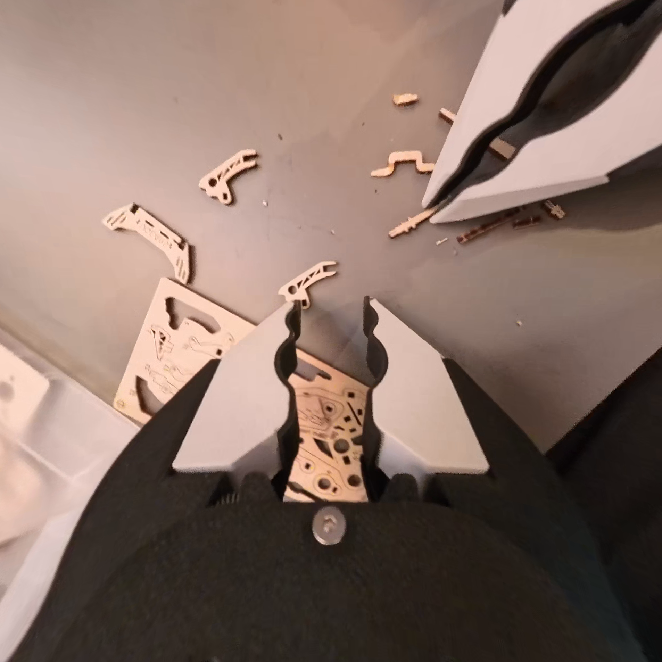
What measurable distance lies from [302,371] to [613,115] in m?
0.154

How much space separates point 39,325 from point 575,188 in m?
0.283

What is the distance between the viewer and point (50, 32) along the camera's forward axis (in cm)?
14.8

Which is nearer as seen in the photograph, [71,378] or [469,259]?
[469,259]

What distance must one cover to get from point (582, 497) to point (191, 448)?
0.684 ft

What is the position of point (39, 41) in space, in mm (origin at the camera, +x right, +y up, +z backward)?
(-156, 155, -150)

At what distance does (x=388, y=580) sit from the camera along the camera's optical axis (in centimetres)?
4.3

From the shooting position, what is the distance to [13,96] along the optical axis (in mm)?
156

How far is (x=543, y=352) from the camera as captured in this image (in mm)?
149

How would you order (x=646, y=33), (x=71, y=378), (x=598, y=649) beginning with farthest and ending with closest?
(x=71, y=378) → (x=646, y=33) → (x=598, y=649)

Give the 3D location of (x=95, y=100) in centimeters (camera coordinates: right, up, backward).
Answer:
(-12.8, 12.5, -15.2)

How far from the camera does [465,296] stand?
149 mm

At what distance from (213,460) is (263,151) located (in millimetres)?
150

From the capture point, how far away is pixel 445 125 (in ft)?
0.449

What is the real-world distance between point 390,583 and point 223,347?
0.144 meters

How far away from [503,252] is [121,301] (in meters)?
0.217

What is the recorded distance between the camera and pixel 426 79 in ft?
0.441

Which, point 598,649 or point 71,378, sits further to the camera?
point 71,378

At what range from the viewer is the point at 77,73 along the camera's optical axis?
0.493ft

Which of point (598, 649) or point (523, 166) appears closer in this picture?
point (598, 649)

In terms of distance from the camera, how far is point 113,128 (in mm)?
153

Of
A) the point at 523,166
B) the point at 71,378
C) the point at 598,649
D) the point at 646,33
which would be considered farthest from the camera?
the point at 71,378

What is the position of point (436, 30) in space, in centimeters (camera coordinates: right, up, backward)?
(4.9, 14.1, -13.1)
